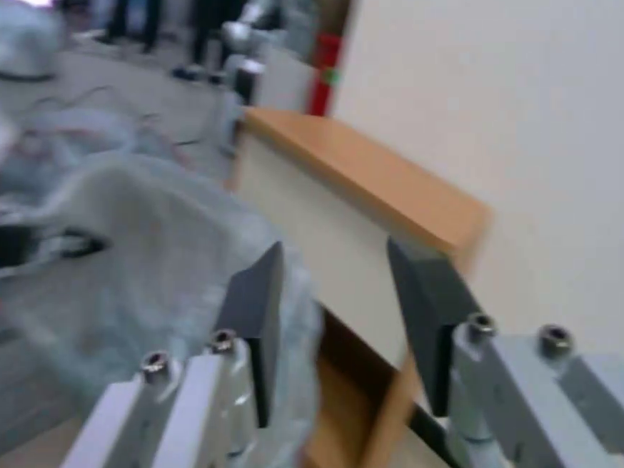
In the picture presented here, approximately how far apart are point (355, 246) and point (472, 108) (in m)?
0.402

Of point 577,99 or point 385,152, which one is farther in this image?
point 385,152

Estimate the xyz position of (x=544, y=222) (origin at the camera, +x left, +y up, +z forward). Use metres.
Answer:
(-0.457, 0.017, 0.679)

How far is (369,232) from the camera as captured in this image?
501 mm

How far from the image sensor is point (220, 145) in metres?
1.781

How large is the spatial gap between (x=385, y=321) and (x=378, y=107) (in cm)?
47.3

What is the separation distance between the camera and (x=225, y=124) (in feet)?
5.736

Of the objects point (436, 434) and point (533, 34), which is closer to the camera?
point (533, 34)

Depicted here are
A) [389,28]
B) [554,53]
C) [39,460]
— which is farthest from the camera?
[389,28]

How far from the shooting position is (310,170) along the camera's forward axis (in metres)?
0.539

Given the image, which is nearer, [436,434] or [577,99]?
[577,99]

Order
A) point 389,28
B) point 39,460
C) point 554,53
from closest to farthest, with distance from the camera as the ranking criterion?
point 39,460 → point 554,53 → point 389,28

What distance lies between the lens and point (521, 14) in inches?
25.84

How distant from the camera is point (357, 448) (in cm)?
65.2

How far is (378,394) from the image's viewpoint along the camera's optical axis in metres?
0.776

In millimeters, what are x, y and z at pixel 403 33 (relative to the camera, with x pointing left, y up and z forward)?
(-210, 344, 790)

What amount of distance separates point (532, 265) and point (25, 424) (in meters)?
0.933

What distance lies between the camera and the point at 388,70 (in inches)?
32.29

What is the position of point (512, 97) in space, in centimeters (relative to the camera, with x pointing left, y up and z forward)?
(-39.6, 20.3, 68.2)

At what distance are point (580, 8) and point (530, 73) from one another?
4.02 inches

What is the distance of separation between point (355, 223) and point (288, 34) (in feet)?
6.219

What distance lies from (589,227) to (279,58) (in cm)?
97.7

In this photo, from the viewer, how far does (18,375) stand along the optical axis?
600 millimetres
